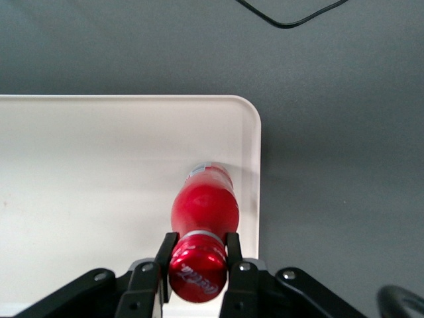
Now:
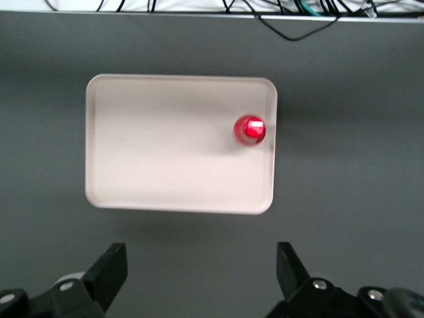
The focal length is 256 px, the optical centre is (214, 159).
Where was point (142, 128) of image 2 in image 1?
[38, 182]
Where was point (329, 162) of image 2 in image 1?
[350, 230]
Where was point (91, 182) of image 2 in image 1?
out of view
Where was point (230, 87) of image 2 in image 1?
[181, 111]
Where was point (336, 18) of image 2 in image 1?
out of view
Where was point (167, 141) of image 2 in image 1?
[80, 203]
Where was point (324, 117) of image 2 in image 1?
[340, 156]
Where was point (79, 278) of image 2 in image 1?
on the gripper
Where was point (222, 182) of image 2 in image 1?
hidden
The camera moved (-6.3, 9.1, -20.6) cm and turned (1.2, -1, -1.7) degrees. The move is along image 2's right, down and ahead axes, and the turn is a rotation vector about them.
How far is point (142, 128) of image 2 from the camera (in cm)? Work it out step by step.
In image 1: (38, 182)
Lens distortion: small
Corrected for the turn = (38, 182) rotated by (-1.2, 1, 1.7) degrees = (44, 182)
Shift in x = 44 - 142 = -98 px
Pixels from centre = 44 - 214 = -170 px
Depth = (focal length * move right - pixels from centre * move ahead) / shift = (256 * (-6.3) - (-170) * (-20.6)) / (-98) = (-1612.8 - 3502) / (-98) = -5114.8 / (-98) = 52.2 cm
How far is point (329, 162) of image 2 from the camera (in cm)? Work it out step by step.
In image 1: (350, 230)
Lens distortion: small
Corrected for the turn = (350, 230) rotated by (-1.2, 1, 1.7) degrees = (354, 241)
Shift in y = 241 - 162 = 79 px
Pixels from centre = 241 - 159 = 82 px
Depth = (focal length * move down - pixels from centre * move ahead) / shift = (256 * 9.1 - 82 * (-20.6)) / 79 = (2329.6 - (-1689.2)) / 79 = 4018.8 / 79 = 50.9 cm
